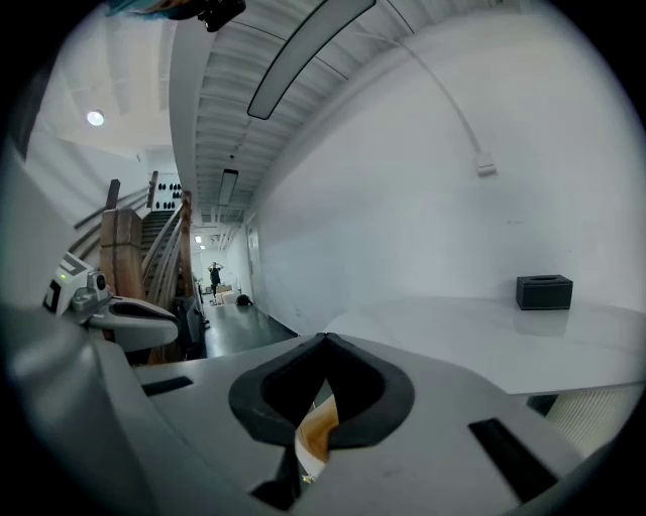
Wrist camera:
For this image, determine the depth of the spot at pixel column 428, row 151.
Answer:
88.7 cm.
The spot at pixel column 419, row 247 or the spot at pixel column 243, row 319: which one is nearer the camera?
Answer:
The spot at pixel column 419, row 247.
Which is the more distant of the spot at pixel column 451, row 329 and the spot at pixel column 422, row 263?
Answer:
The spot at pixel column 422, row 263.
